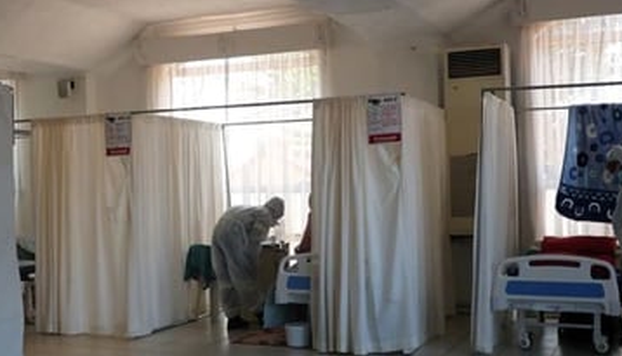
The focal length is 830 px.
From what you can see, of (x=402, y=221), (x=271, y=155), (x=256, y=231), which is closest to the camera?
(x=402, y=221)

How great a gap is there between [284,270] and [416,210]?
4.23 ft

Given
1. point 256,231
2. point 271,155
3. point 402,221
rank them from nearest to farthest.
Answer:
point 402,221
point 256,231
point 271,155

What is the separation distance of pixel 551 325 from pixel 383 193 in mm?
1715

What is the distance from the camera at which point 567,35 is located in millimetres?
8744

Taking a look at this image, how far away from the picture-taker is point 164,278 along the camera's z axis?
8.16 meters

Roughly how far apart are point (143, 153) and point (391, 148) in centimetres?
247

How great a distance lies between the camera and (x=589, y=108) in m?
7.94

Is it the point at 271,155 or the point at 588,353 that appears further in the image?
the point at 271,155

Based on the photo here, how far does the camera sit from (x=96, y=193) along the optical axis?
7.79 m

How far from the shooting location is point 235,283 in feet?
26.3

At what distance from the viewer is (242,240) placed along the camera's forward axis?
8.04m

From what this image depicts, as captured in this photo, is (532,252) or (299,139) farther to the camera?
(299,139)

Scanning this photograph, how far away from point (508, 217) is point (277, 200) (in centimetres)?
228

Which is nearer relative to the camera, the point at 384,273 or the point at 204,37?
the point at 384,273

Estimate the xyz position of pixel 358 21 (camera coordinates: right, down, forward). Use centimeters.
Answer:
(44, -146, 797)

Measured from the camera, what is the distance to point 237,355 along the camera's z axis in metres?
6.96

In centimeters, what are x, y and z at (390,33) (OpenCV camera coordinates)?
(78, -145, 861)

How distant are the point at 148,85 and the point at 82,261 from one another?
3.23 metres

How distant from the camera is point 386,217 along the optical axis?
22.4 ft

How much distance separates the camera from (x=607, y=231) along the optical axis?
858cm

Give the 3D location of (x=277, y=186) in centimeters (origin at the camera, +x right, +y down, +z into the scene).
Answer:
(-39, 10, 956)

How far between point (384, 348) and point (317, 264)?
87 centimetres
